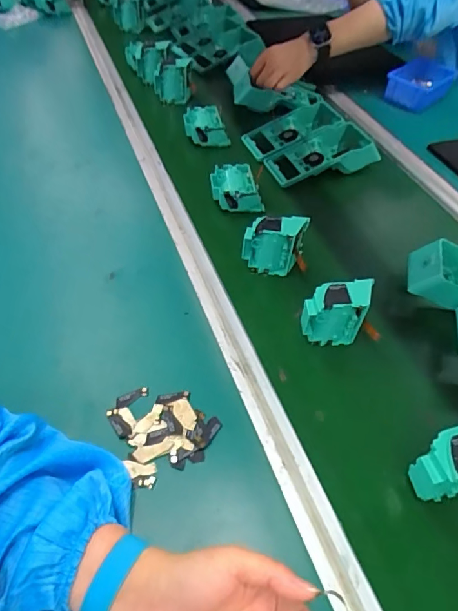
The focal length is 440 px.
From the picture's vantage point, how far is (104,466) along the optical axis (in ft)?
1.29

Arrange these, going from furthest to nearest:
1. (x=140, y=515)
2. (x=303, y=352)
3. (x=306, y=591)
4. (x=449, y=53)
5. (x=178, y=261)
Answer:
1. (x=449, y=53)
2. (x=178, y=261)
3. (x=303, y=352)
4. (x=140, y=515)
5. (x=306, y=591)

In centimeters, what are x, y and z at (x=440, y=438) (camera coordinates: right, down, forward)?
(18.4, 11.5, 38.1)

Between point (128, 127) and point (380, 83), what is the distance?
541 millimetres

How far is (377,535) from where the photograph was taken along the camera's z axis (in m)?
0.40

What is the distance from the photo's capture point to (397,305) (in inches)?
22.43

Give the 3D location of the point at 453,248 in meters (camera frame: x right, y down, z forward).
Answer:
(0.297, -0.076, 0.581)

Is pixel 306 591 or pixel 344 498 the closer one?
pixel 306 591

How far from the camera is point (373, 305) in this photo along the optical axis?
1.839ft

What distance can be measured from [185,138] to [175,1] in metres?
0.60

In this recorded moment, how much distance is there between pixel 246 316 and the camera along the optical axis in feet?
1.90

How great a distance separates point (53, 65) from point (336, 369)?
3.232ft

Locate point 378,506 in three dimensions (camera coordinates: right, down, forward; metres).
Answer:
(0.141, 0.189, 0.413)

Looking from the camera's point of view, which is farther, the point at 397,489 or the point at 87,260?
the point at 87,260

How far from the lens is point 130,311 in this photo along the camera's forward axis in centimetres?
55.0

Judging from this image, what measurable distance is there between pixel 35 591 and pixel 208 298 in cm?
33.8

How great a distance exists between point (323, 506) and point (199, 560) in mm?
142

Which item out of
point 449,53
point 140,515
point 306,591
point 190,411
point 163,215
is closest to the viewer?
point 306,591

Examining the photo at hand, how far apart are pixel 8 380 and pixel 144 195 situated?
34.0cm

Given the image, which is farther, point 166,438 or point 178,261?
point 178,261

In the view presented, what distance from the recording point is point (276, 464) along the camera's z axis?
1.392 feet

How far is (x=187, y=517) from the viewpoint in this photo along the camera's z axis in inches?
15.65

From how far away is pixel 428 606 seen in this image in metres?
0.37
